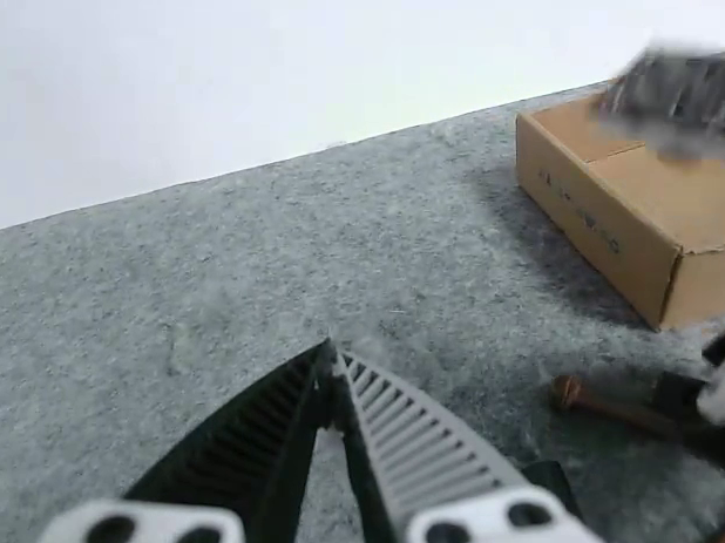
Q1. Check the photo: how much farther is pixel x=375, y=155 than pixel x=352, y=414? I need it in inches.
A1. 12.3

Q2. Check the photo: how much farther is pixel x=549, y=250 than pixel x=137, y=420? I need it in inches.
A2. 1.5

Q3. Check the photo: how much farther is pixel x=76, y=163 than pixel x=557, y=215? I need it in inches.
A3. 5.6

Q4. How far apart are pixel x=375, y=155 and pixel x=549, y=250 in real space, point to point? I need it in inches.
A4. 6.8

Q5. How far off is pixel x=228, y=284 from whoever took this picture? I need it in inches.
A5. 12.8

Q6. how far apart pixel x=352, y=414 and pixel x=76, y=163
I need it in inches.
A6. 17.6

